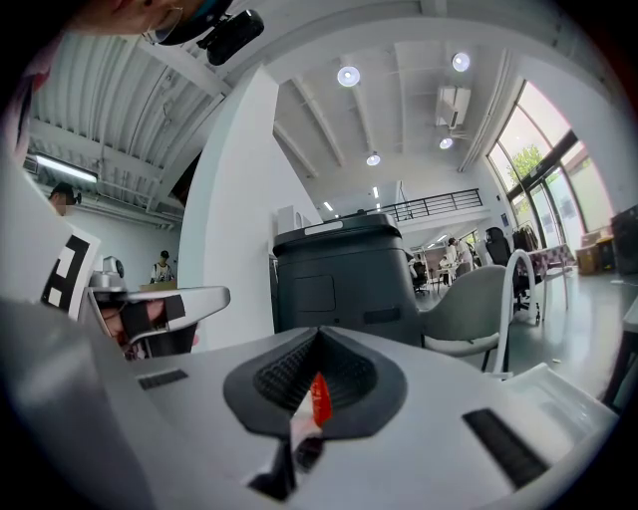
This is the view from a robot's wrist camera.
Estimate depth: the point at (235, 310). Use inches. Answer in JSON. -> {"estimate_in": 14}
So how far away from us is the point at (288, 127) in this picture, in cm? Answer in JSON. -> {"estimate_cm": 411}
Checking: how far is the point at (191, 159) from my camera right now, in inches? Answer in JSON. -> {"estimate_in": 52}
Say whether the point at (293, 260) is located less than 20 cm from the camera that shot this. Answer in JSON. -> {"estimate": false}
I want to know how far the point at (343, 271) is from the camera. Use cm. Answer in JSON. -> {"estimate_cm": 49}
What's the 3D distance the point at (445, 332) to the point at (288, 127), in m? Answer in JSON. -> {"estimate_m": 5.98}
